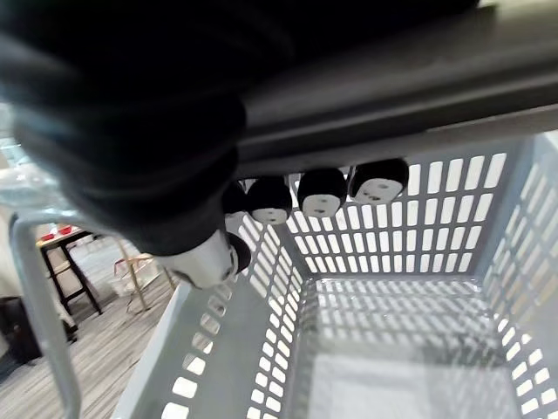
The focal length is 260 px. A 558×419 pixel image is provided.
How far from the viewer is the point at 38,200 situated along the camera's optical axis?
86 mm

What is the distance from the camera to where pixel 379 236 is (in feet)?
0.947

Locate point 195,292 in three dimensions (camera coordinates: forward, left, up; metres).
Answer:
(0.180, 0.052, -0.050)

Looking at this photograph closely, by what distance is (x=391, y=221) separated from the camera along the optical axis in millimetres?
268

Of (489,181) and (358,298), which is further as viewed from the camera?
(358,298)

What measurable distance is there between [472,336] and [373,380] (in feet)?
0.358

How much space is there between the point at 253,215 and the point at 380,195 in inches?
1.80

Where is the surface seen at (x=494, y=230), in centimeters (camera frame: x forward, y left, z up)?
(24.4, -20.6, -1.1)

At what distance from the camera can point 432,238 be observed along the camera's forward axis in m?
0.272

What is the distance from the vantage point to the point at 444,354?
262 mm

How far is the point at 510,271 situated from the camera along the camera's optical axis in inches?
8.96

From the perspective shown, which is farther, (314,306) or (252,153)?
(314,306)

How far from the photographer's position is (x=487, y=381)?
24.1 centimetres

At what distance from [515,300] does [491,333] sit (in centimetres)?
6.6

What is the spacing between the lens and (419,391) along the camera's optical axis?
0.254 metres

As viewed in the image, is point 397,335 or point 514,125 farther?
point 397,335
